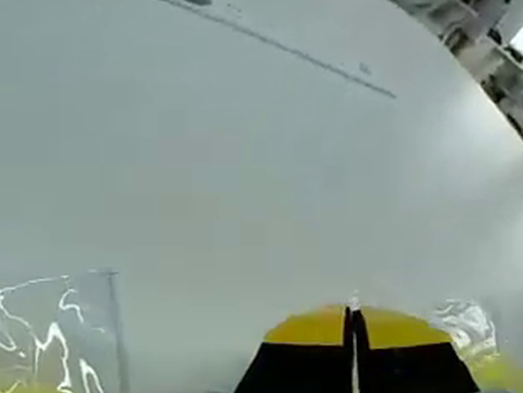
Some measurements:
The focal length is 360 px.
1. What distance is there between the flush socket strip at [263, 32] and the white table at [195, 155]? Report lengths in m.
About 0.190 m.
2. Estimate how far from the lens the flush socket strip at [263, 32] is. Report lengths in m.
About 0.323 m.
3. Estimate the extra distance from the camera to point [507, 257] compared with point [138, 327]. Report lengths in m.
About 0.149 m.
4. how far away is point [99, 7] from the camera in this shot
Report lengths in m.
About 0.225 m.
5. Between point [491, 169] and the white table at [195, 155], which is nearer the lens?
The white table at [195, 155].
